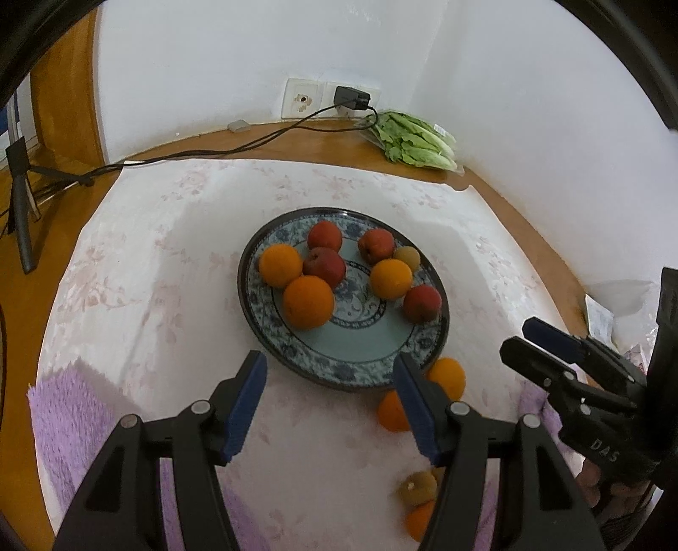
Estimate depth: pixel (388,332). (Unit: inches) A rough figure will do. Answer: Approximately 8 in.
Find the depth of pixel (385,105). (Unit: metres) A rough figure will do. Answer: Its depth is about 0.55 m.
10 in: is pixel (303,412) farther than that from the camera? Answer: no
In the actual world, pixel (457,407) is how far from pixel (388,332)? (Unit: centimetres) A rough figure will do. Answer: Roughly 13 cm.
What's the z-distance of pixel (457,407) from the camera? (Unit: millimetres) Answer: The camera is 70 mm from pixel (457,407).
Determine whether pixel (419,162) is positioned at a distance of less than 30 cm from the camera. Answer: no
